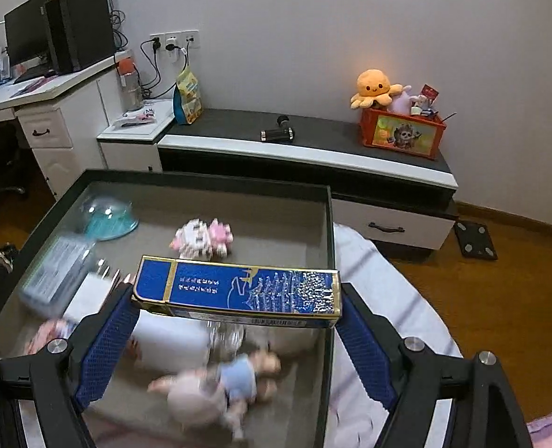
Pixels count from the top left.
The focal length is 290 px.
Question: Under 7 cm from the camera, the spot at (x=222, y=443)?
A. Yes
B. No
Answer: B.

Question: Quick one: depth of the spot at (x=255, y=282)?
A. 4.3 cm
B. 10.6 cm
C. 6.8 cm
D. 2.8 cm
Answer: B.

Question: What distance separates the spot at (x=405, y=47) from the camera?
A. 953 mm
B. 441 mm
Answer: A.

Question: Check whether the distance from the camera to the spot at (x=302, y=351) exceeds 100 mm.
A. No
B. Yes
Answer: B.

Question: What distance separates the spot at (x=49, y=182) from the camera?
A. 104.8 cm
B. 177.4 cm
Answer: A.

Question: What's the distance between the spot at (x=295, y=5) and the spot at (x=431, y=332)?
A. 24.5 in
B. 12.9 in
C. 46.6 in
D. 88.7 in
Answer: C.

